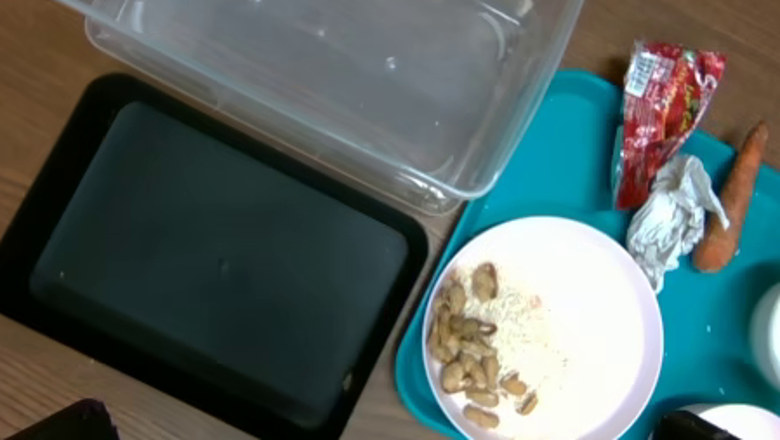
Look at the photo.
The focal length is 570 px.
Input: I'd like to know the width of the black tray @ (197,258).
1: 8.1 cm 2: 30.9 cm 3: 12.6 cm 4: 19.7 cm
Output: 4: 19.7 cm
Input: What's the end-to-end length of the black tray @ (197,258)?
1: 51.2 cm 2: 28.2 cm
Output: 2: 28.2 cm
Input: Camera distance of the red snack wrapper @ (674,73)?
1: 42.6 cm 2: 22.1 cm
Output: 1: 42.6 cm
